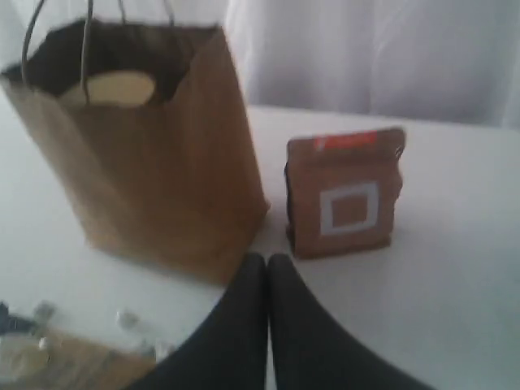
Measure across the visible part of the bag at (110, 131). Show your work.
True size: about 24.9 cm
Opposite edges: (18, 112), (256, 162)
Apparent size = sqrt((256 - 18)^2 + (162 - 112)^2) = 243 px
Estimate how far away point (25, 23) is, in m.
1.078
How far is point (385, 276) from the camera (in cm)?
47.0
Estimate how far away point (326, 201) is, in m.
0.439
